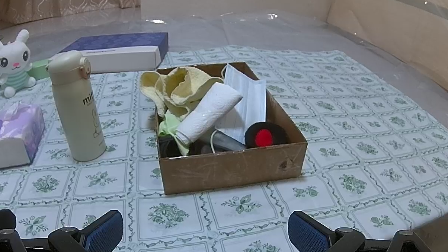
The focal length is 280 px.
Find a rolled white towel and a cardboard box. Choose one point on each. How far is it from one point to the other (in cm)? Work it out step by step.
Rolled white towel: pixel (209, 113), depth ≈ 41.4 cm
Cardboard box: pixel (233, 167), depth ≈ 37.8 cm
Gap in the image plane ≈ 8.4 cm
Depth gap = 41.4 − 37.8 = 3.6 cm
Total distance = √(gap in the image plane² + depth gap²) = √(8.4² + 3.6²) = 9.1 cm
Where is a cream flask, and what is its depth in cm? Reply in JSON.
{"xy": [78, 109], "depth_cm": 39.9}
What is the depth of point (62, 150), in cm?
47.2
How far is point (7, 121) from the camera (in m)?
0.422
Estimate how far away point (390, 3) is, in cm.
104.2
